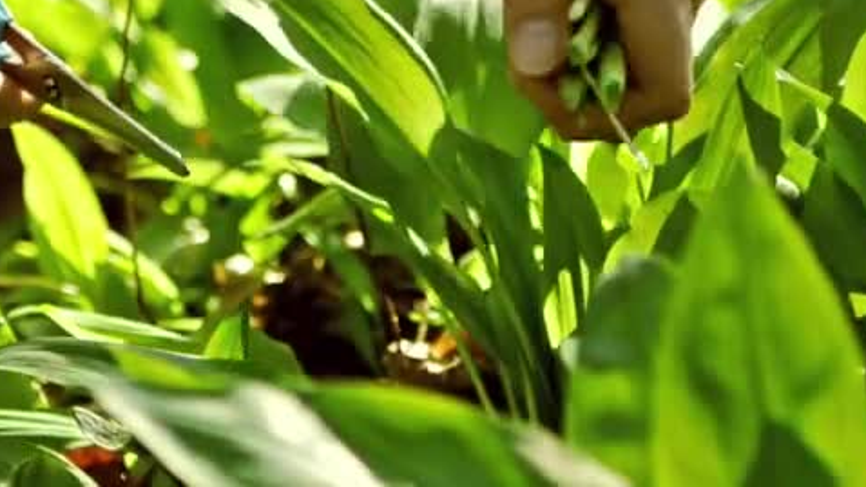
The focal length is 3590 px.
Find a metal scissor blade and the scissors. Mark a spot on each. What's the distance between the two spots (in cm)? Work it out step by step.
Metal scissor blade: pixel (86, 102), depth: about 139.0 cm
Scissors: pixel (28, 57), depth: about 139.1 cm
Difference across the image: about 2.9 cm
Depth difference = 139.1 - 139.0 = 0.1 cm
Straight-line distance = sqrt(difference across the image^2 + depth difference^2) = sqrt(2.9^2 + 0.1^2) = 2.9 cm
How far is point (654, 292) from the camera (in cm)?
102.2
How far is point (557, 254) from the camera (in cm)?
138.1
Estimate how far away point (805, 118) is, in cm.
146.8
